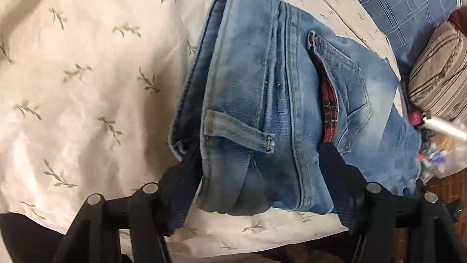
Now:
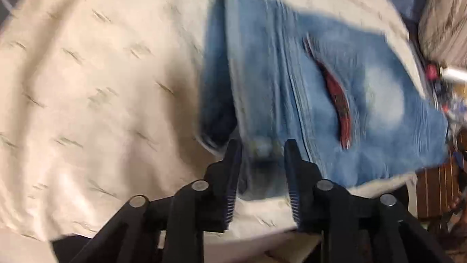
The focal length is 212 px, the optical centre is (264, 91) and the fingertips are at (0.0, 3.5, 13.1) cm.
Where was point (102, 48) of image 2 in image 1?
[91, 19]
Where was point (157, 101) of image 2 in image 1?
[135, 92]
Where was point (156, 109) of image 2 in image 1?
[132, 101]
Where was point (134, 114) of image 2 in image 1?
[108, 101]
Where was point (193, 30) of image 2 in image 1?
[191, 25]
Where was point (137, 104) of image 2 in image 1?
[113, 91]
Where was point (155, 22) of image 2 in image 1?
[154, 6]
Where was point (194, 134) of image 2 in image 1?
[167, 138]
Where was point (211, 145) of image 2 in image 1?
[181, 152]
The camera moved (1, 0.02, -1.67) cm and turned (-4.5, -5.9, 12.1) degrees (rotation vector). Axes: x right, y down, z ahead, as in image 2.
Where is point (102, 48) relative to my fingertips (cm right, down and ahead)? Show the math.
Match in image 1: (91, 19)
Lens distortion: too large to triangulate
Depth by eye ~ 14.7 cm
Right of the camera ~ -14.6 cm
Down from the camera ~ -3.9 cm
Offset = (right, down, depth) - fingertips = (-14.6, -3.9, 14.7) - (0.0, 3.5, 13.1) = (-14.6, -7.4, 1.6) cm
Between the fingers? no
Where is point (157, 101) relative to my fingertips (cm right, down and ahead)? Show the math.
Match in image 1: (135, 92)
Lens distortion: too large to triangulate
Depth by eye ~ 16.2 cm
Right of the camera ~ -9.0 cm
Down from the camera ~ 0.8 cm
Offset = (right, down, depth) - fingertips = (-9.0, 0.8, 16.2) - (0.0, 3.5, 13.1) = (-9.0, -2.7, 3.1) cm
Between the fingers? no
